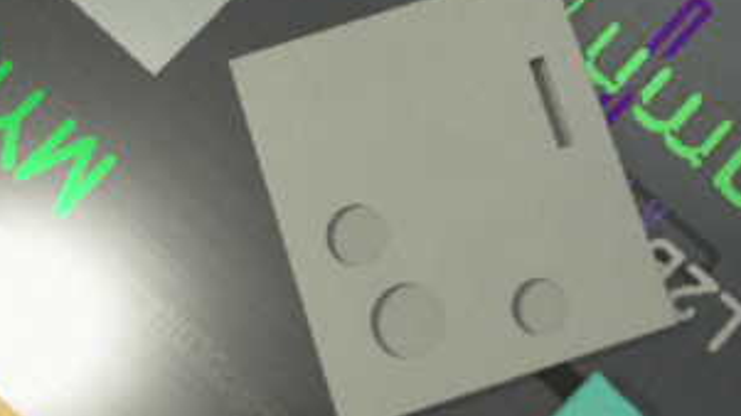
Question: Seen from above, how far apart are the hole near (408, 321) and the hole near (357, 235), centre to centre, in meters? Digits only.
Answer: 0.03

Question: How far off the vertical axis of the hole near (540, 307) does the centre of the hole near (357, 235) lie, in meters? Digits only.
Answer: 0.06

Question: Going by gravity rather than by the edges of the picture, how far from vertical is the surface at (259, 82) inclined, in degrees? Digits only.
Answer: 90

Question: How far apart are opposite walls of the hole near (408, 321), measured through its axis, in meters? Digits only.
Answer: 0.02

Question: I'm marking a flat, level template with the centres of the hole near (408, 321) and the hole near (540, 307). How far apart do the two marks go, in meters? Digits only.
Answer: 0.04

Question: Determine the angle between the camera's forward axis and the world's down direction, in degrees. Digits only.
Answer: 10

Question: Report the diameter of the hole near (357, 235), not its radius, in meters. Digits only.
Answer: 0.02

